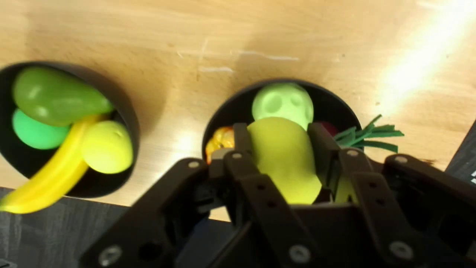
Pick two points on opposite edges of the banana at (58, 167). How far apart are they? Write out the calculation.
Physical size ≈ 4.0 cm
Edge pixels: (50, 159), (75, 184)
Size in pixels = sqrt((75 - 50)^2 + (184 - 159)^2) = 35 px
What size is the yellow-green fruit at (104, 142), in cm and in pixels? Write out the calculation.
Physical size ≈ 5.8 cm
Edge pixels: (99, 122), (113, 173)
Size in pixels = sqrt((113 - 99)^2 + (173 - 122)^2) = 53 px
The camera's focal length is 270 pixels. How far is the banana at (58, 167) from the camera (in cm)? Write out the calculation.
Depth = focal length * physical size / size in pixels = 270 * 4.0 / 35 = 30.9 cm
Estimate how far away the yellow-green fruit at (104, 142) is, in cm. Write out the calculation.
Depth = focal length * physical size / size in pixels = 270 * 5.8 / 53 = 29.5 cm
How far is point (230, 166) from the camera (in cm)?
11.7
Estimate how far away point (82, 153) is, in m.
0.304
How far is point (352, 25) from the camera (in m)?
0.285
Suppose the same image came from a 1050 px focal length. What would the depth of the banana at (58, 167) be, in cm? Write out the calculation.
Depth = focal length * physical size / size in pixels = 1050 * 4.0 / 35 = 120.0 cm
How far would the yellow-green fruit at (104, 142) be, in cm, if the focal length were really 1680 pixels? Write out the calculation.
Depth = focal length * physical size / size in pixels = 1680 * 5.8 / 53 = 183.8 cm
